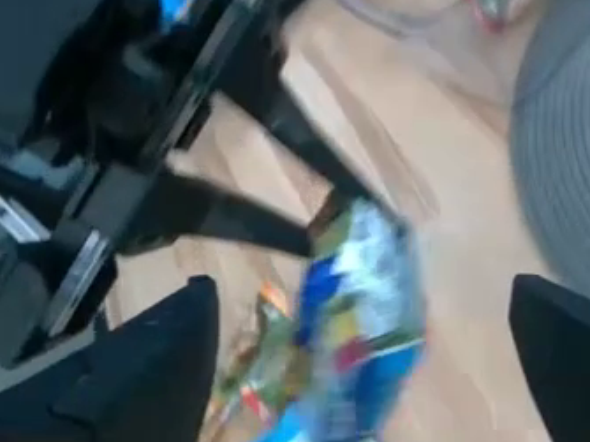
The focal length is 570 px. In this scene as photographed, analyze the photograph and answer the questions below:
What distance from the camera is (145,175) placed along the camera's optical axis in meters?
0.178

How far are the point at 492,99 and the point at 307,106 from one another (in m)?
0.171

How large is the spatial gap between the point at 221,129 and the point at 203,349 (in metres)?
0.488

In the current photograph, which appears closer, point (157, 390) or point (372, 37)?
point (157, 390)

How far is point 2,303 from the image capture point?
6.98 inches

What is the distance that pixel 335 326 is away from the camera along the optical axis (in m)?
0.122

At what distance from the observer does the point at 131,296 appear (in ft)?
1.842

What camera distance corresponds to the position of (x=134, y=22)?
0.169 m

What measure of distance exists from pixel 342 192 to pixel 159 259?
40.2 cm

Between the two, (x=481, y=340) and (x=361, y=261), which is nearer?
(x=361, y=261)

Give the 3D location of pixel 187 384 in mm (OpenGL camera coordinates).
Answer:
(-16, -25, -88)

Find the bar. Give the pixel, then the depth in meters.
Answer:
(354, 317), 0.120 meters

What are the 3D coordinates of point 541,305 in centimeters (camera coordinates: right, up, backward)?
(4.1, -1.4, -9.2)

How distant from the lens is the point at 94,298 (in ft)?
0.730

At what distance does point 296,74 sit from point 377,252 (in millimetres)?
413

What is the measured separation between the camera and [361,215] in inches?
5.87

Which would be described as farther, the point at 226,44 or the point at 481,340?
the point at 481,340

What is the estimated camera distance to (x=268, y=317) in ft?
1.415
